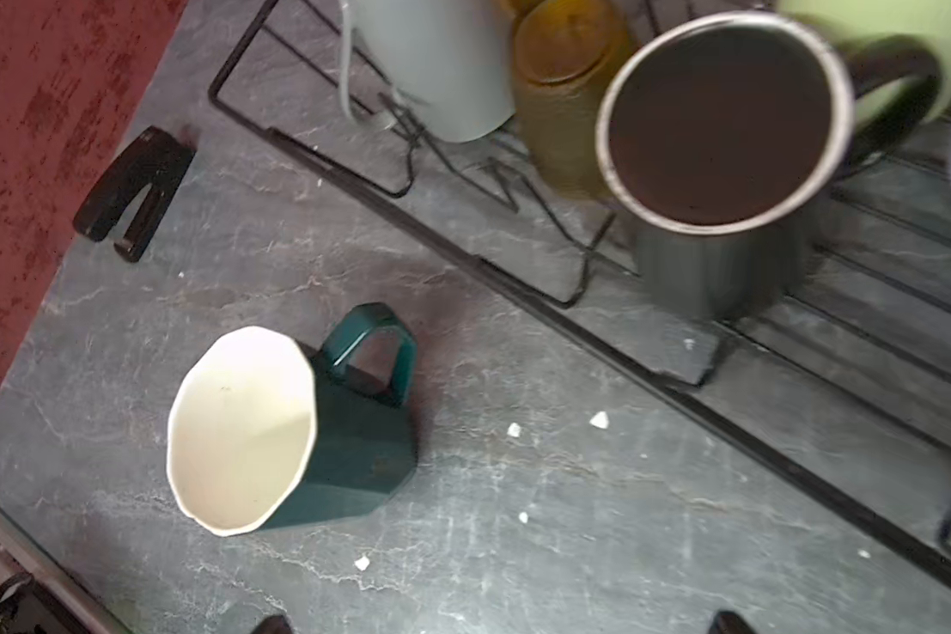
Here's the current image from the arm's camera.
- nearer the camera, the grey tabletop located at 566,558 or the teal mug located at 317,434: teal mug
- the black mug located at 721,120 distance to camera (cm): 20
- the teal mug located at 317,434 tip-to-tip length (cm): 12
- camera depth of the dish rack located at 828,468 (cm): 26
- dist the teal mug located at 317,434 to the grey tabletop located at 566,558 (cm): 14
